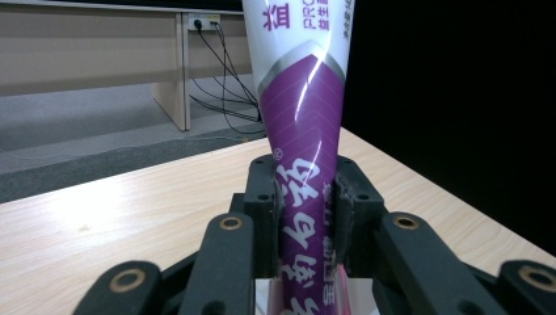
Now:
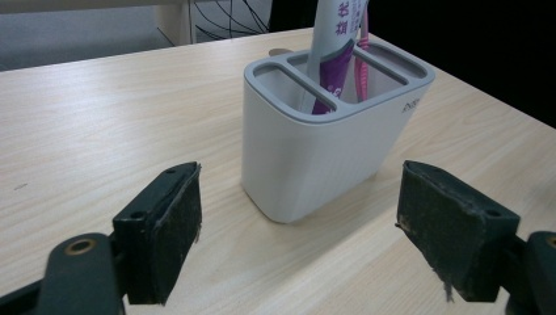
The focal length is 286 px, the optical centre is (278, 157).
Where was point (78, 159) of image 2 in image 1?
out of view
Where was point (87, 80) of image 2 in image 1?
[47, 223]
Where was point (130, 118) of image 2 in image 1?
[85, 278]
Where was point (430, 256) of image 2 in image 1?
on the gripper
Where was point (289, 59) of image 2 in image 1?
hidden
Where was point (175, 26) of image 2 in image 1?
[170, 101]
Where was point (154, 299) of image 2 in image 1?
on the gripper
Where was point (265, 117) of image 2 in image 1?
out of view
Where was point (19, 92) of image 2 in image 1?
out of view
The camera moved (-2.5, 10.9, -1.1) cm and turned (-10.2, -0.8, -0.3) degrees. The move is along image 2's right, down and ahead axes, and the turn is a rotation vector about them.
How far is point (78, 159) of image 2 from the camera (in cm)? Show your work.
Same point in image 1: out of view, so can't triangulate
Estimated depth ≈ 25.9 cm
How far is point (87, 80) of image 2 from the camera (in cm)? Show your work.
Same point in image 1: (47, 223)
Lens distortion: small
With the camera's turn undone = (47, 223) rotated by (10.2, 0.8, 0.3) degrees = (59, 169)
Disparity in y = 169 − 80 = 89 px
Pixels from centre = 169 − 157 = 12 px
Depth = (focal length × move down − pixels from centre × move ahead) ÷ disparity = (286 × 10.9 − 12 × (-1.1)) ÷ 89 = (3117.4 − (-13.2)) ÷ 89 = 3130.6 ÷ 89 = 35.2 cm
